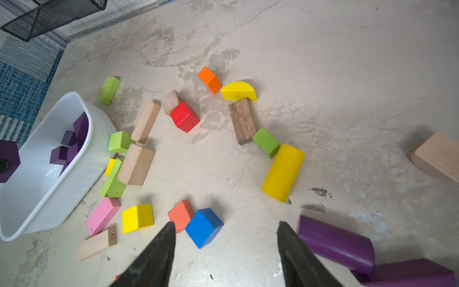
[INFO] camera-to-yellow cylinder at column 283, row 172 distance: 181 millimetres
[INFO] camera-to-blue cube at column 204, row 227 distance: 195 millimetres
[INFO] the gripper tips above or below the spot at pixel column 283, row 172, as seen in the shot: below
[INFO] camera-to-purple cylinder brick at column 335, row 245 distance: 150 millimetres
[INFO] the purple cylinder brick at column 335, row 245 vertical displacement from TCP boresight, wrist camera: 59 millimetres down
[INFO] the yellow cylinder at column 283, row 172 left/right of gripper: right
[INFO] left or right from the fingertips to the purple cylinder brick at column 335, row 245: right
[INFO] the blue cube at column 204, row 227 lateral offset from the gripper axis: 29 millimetres left
